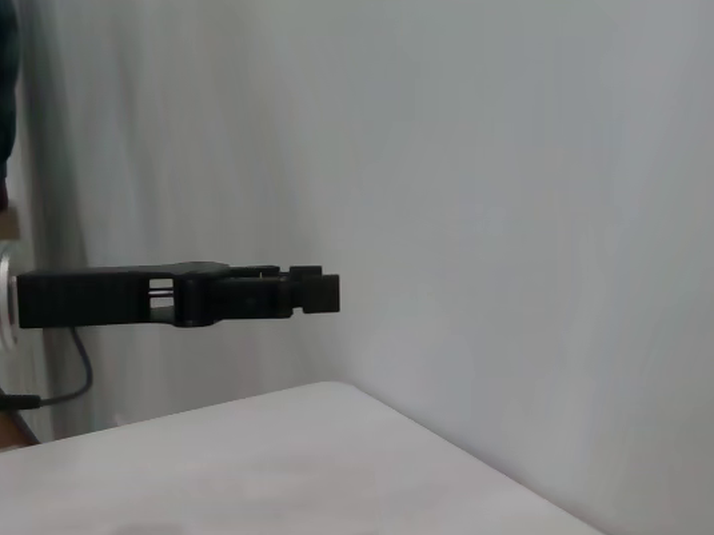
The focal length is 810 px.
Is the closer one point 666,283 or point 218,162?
point 666,283

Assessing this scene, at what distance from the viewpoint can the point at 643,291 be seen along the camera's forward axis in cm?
52.5

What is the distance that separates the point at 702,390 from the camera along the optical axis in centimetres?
49.7

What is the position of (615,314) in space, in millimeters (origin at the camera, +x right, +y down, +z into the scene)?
(176, 32, 547)

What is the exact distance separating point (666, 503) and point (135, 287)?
0.391 meters

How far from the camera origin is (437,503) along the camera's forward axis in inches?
24.09

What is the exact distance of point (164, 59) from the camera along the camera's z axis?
1139 millimetres

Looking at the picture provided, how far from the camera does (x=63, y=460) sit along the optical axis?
68.5cm

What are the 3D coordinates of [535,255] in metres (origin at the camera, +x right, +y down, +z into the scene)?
(0.134, -0.009, 0.601)

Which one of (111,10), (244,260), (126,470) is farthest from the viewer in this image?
(111,10)

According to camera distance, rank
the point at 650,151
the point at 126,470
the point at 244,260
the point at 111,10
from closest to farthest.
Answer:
1. the point at 650,151
2. the point at 126,470
3. the point at 244,260
4. the point at 111,10

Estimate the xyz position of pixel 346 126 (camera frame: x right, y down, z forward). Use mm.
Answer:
(-10, -138, 791)

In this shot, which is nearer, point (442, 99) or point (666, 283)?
point (666, 283)

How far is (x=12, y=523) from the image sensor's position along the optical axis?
0.592 meters

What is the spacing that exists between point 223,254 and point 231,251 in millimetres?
24

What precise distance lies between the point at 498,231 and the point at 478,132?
0.080m

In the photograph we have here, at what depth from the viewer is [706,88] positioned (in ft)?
1.547

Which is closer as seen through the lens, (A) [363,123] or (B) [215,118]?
(A) [363,123]

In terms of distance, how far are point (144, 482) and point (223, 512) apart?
84mm

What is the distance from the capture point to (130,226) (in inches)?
52.75

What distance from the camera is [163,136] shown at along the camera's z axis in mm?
1176

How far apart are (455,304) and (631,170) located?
21.3 centimetres

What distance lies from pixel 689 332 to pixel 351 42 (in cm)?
42.6
